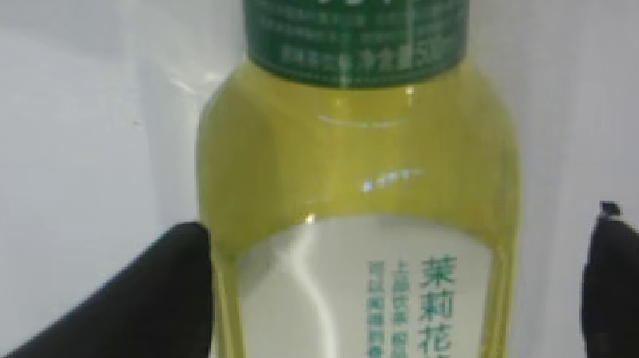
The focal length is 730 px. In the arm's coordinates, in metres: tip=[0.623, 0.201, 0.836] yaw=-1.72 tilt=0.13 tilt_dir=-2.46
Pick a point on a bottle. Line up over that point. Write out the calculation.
Bottle: pixel (357, 151)
Where the gripper would land: (398, 263)
Error right in the image ≈ -0.007 m
Error up in the image ≈ 0.018 m
Image right, in the arm's axes = (cos(yaw), sin(yaw)) = (cos(-1.72), sin(-1.72)) = (-0.149, -0.989)
Image up, in the arm's axes = (-sin(yaw), cos(yaw)) = (0.989, -0.149)
Move = error right × image right + error up × image up = -0.007 × (-0.149, -0.989) + 0.018 × (0.989, -0.149) = (0.019, 0.004) m
Target = tip + move = (0.623, 0.201) + (0.019, 0.004) = (0.642, 0.205) m
Length of the move = √(0.019² + 0.004²) = 0.019 m
Lined up to begin with (within 0.02 m)? 0.019 < 0.02, so yes
